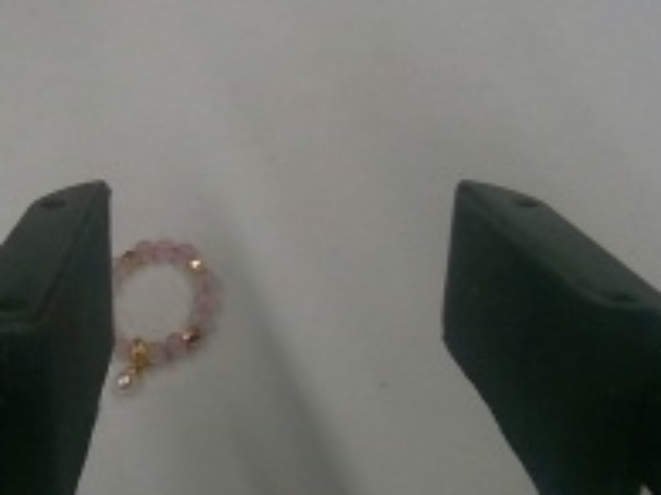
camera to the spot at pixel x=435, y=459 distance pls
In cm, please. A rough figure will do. 15
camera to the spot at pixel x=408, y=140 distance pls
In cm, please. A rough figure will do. 17
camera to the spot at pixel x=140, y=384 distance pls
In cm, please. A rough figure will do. 15
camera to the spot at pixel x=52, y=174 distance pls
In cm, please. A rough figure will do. 16
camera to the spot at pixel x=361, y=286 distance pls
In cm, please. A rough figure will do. 16
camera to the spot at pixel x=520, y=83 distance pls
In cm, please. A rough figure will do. 18
